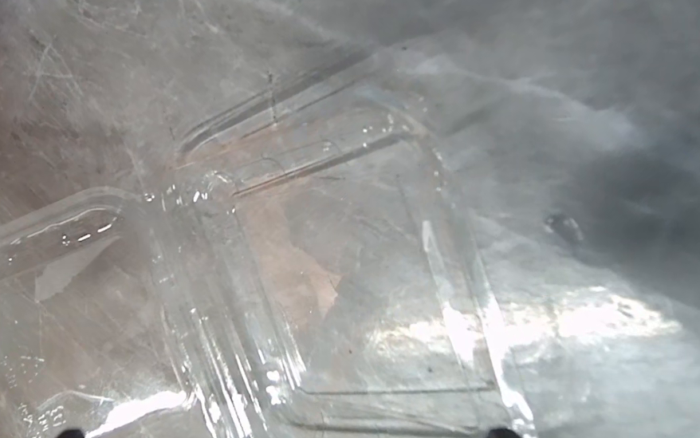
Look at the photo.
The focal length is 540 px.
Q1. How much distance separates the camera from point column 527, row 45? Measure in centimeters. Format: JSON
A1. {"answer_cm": 11.5}

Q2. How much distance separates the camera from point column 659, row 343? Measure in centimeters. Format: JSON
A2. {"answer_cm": 12.6}

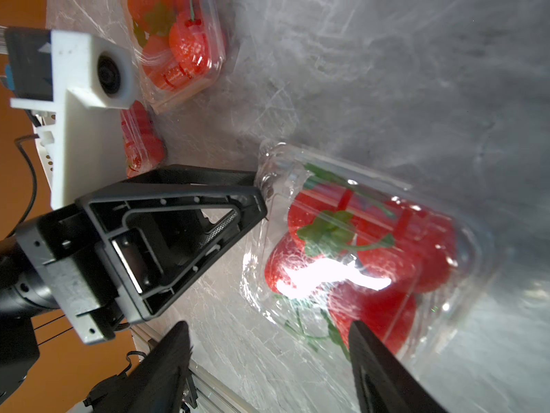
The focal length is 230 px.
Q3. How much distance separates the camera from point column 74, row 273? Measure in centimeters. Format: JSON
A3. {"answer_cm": 11.1}

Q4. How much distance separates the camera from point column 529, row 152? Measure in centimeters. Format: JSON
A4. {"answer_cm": 8.7}

